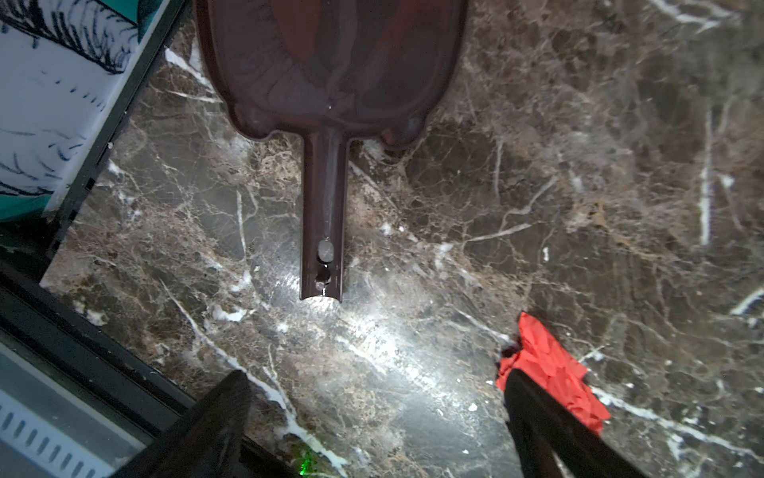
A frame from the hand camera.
Straight-line distance, gripper fingertips to the dustpan at (330, 62) in cm? Roughly is fine.
=> Close to 18 cm.
